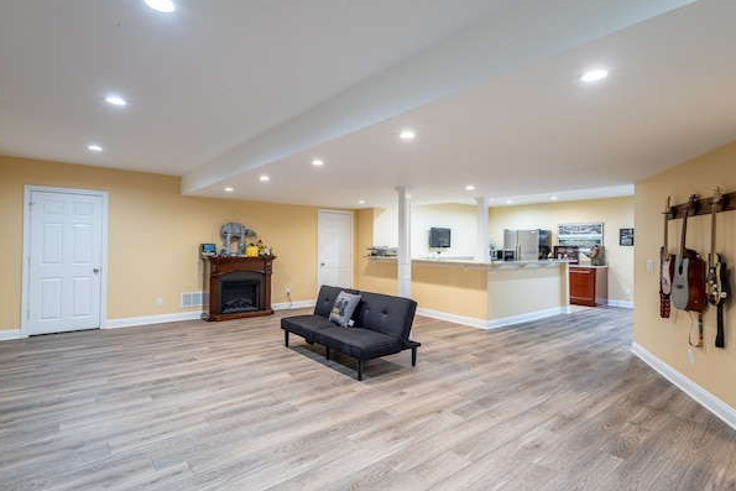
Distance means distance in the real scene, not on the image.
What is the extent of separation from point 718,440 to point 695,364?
989 mm

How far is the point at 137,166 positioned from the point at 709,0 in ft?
21.0

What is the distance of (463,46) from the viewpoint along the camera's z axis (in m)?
2.08

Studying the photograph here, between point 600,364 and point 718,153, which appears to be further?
point 600,364

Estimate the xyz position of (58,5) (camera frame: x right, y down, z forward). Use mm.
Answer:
(-1536, -1192, 1856)

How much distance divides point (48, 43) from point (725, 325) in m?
5.23

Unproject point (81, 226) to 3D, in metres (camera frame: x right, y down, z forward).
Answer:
(-4.32, -0.28, 5.68)

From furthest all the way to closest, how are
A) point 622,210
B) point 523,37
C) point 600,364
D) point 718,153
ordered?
point 622,210 → point 600,364 → point 718,153 → point 523,37

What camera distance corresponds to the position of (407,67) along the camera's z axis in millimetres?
2409

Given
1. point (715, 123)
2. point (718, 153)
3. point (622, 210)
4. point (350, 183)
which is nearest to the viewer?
point (715, 123)

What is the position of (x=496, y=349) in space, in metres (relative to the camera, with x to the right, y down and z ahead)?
(1.67, 1.35, 5.06)

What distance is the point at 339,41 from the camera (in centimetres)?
218

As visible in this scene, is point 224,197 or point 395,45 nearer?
point 395,45

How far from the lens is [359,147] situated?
335 cm

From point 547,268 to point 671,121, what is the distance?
5.04 meters

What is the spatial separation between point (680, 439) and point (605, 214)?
713 centimetres

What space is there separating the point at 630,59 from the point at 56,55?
3.22 m

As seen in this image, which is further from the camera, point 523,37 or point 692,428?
point 692,428

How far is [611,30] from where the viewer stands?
5.04ft

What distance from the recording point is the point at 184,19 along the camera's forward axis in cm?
196

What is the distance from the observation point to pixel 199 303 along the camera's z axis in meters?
6.83

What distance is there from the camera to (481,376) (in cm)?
404

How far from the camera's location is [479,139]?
3.10m
